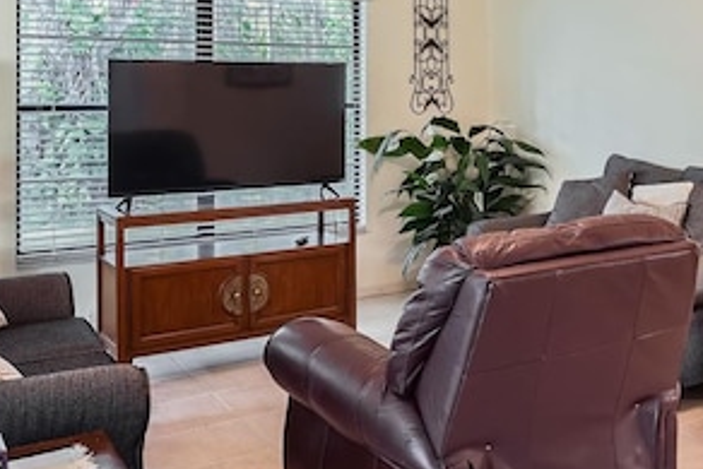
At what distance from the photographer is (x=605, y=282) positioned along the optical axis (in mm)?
2265

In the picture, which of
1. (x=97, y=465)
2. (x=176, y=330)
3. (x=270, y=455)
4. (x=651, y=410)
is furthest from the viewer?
(x=176, y=330)

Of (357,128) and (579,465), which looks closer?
(579,465)

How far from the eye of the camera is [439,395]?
222cm

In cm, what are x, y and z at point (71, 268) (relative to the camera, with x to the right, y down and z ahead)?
(-154, 17, 534)

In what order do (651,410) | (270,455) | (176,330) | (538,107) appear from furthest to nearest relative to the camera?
(538,107)
(176,330)
(270,455)
(651,410)

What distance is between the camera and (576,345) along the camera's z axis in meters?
2.29

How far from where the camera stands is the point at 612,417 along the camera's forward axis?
252 cm

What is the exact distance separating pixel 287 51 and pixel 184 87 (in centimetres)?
108

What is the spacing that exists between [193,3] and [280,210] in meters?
1.52

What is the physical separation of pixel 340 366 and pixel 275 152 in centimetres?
286

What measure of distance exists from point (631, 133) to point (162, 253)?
9.18 feet

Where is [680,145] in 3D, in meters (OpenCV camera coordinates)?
(1.89, -0.51, 4.93)

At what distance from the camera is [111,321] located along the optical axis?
15.5ft

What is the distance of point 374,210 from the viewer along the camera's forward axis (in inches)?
245

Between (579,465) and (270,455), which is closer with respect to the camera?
(579,465)

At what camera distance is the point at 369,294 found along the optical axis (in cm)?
626

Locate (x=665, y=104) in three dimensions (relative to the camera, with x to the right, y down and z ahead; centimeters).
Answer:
(184, -75, 501)

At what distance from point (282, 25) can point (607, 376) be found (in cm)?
393

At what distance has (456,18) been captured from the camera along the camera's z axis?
634 centimetres

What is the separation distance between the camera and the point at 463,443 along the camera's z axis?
2.27 metres

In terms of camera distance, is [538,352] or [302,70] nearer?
[538,352]

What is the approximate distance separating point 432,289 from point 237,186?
3.08 metres
